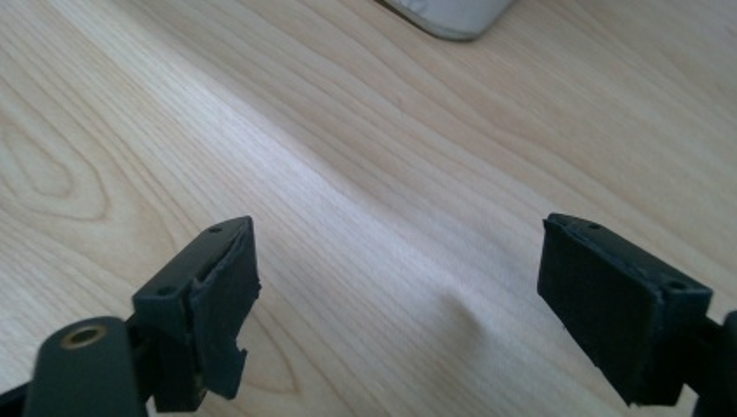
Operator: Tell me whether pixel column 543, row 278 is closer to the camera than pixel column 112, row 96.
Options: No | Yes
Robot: Yes
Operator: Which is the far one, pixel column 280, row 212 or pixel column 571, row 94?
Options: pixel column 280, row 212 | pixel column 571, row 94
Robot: pixel column 571, row 94
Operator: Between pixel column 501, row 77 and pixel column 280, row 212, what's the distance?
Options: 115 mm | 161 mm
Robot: 115 mm
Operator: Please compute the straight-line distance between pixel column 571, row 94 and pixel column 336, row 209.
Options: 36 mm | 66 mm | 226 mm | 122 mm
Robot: 122 mm
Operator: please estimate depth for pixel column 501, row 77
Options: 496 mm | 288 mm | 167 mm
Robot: 167 mm
